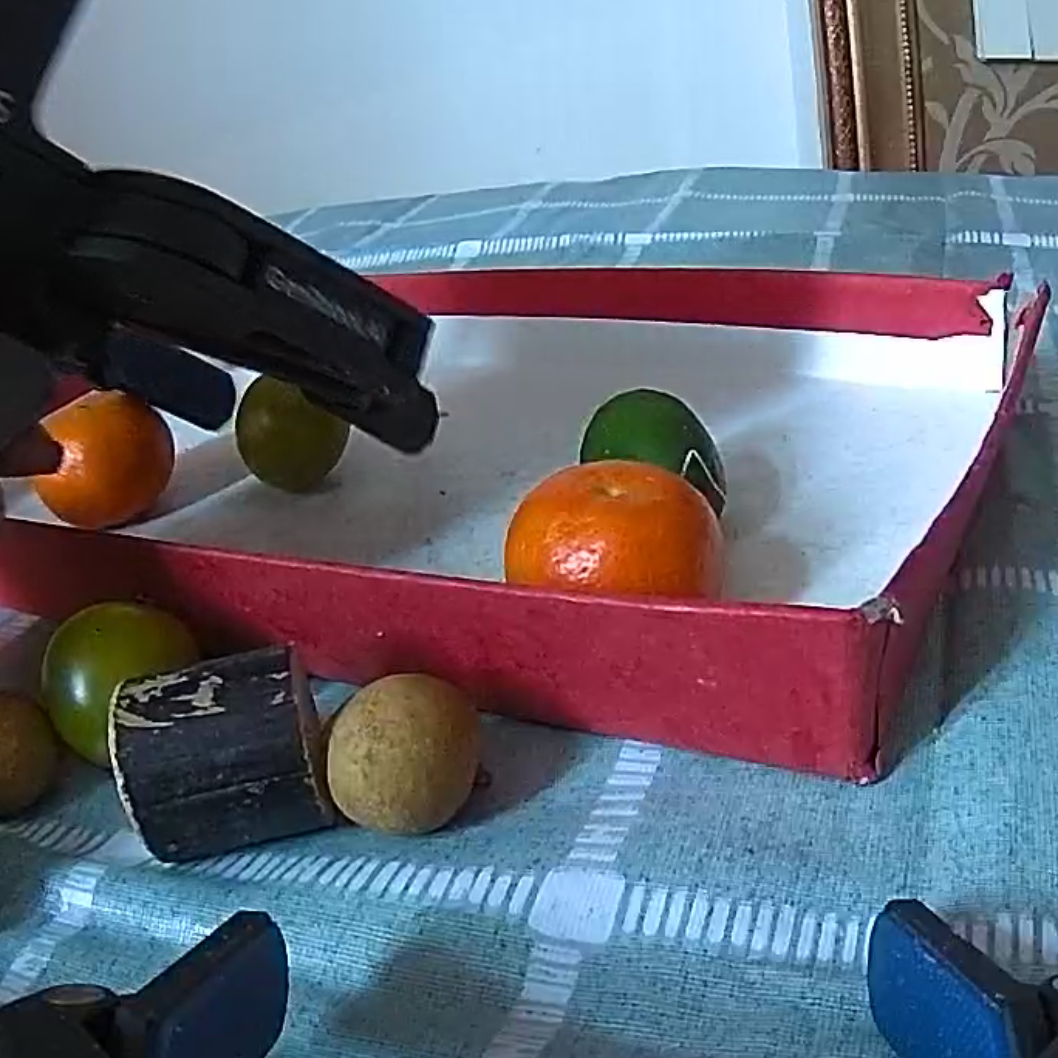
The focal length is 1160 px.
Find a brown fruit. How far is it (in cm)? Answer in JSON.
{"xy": [406, 737], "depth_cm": 19.2}
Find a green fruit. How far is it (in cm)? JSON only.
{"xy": [105, 647], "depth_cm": 21.9}
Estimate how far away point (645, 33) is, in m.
0.866
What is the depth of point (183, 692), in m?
0.193
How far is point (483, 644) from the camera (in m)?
0.213
